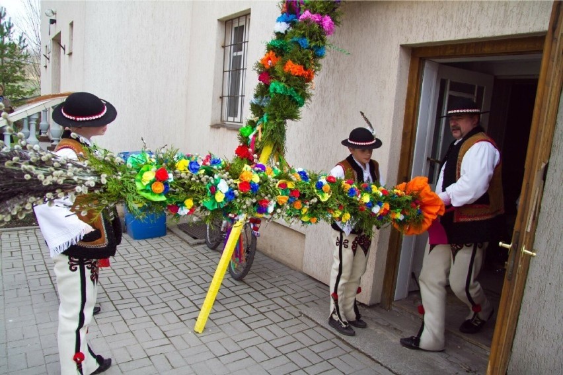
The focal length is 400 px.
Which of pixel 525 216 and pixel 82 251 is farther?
pixel 82 251

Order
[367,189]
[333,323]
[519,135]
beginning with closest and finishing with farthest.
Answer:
[367,189]
[333,323]
[519,135]

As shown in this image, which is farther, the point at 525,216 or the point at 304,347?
the point at 304,347

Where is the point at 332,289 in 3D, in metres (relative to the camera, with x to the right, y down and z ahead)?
(0.48, 0.96, 3.81)

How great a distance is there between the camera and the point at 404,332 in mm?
3910

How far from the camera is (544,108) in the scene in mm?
2176

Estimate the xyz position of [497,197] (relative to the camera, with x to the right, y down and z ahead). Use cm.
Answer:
(177, 8, 332)

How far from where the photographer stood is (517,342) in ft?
9.66

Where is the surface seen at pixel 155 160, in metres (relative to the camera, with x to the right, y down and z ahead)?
(-0.75, -0.16, 2.42)

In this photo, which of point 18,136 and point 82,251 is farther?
point 82,251

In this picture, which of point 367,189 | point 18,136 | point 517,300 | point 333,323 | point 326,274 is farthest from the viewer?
point 326,274

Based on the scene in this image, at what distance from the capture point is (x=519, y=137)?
6.21m

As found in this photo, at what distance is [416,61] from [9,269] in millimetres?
5215

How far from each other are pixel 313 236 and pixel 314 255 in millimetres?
229

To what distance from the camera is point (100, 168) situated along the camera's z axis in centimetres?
221

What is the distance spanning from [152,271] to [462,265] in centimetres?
361

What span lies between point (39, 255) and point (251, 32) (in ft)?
13.9

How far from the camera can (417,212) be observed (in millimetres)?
3133

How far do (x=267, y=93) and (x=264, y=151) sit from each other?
1.92 ft

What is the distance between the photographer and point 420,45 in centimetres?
380

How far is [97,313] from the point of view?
157 inches

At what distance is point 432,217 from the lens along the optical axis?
3.11 metres

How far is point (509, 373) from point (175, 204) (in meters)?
2.70
